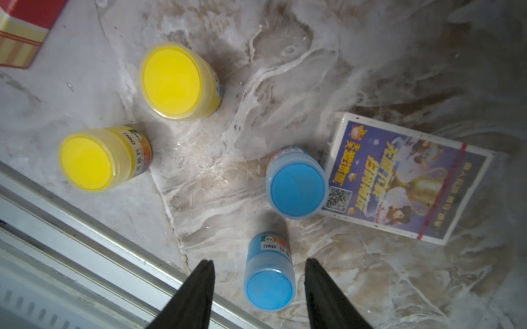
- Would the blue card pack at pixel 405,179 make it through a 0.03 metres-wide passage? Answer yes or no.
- no
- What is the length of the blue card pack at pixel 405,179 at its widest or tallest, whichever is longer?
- about 0.090 metres
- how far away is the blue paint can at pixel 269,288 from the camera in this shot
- about 0.116 metres
